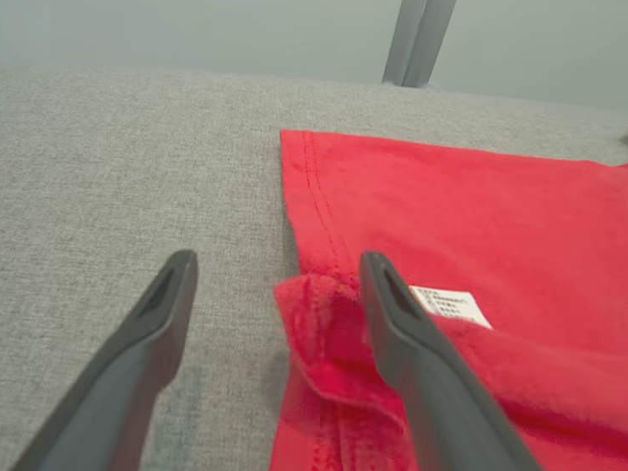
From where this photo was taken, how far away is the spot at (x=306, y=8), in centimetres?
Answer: around 55.3 centimetres
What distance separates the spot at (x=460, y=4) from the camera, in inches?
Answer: around 22.6 inches
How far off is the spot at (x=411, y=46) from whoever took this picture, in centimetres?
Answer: around 60.5 centimetres
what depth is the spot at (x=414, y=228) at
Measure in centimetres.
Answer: around 19.1 centimetres
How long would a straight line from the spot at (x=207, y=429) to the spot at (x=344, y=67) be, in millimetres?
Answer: around 585 millimetres
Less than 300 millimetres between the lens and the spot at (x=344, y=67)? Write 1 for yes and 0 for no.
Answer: 0
